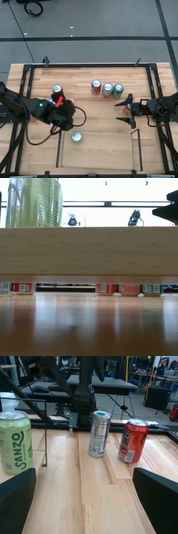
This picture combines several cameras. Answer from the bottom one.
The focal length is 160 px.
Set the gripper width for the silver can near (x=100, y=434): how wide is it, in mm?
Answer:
Around 51 mm
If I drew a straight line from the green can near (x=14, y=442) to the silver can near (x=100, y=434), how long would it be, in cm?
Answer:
Around 25.5 cm
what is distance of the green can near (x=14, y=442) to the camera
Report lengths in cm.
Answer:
Around 30.1 cm
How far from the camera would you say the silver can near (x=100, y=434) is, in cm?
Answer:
Around 46.8 cm
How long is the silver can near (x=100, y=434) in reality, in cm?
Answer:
Around 14.3 cm
